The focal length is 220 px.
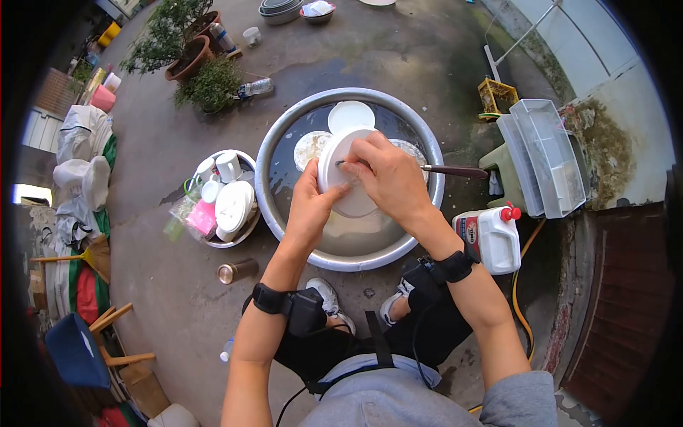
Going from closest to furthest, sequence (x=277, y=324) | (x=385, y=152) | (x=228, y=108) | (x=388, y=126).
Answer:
(x=385, y=152) < (x=277, y=324) < (x=388, y=126) < (x=228, y=108)

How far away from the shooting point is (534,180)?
422 mm

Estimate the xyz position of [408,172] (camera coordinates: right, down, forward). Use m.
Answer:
(0.072, -0.056, 0.246)

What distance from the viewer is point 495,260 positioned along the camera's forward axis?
47.8 cm

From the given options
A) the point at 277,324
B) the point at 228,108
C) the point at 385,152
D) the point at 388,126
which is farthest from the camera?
the point at 228,108

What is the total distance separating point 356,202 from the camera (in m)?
0.331

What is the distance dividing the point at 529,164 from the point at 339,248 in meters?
0.654

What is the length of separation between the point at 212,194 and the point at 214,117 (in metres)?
0.446

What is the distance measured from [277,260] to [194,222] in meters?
0.521

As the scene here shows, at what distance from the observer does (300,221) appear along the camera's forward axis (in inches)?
10.33

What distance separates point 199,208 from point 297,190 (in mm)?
543

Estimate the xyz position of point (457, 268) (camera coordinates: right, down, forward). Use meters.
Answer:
(0.133, 0.058, 0.237)

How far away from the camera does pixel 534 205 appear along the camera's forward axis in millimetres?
408

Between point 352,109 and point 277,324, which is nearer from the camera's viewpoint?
point 277,324

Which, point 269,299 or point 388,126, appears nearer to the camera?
point 269,299

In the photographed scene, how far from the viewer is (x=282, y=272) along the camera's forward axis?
0.262 m

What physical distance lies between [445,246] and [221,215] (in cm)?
60.8

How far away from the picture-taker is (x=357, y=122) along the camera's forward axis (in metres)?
0.629

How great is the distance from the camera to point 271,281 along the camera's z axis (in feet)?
0.862

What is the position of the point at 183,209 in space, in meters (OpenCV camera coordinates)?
(-0.538, -0.037, 0.570)

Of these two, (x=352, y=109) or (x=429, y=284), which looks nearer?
(x=429, y=284)

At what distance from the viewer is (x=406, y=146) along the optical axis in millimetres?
619

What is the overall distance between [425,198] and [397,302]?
452 millimetres
